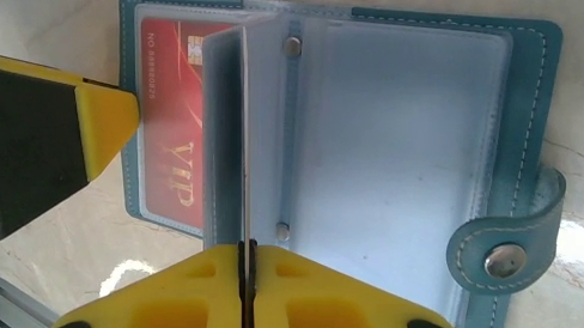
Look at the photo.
How far does the card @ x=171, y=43 sit to either side of the jaws? Answer in centimeters. Estimate: 2.9cm to the left.
What's the camera's distance to the card? Answer in centimeters. I'd estimate 18.5cm.
Give the vertical distance between the gripper's pointing direction and the card in the hand-mounted camera view. Answer in centimeters. About 0.8cm up.
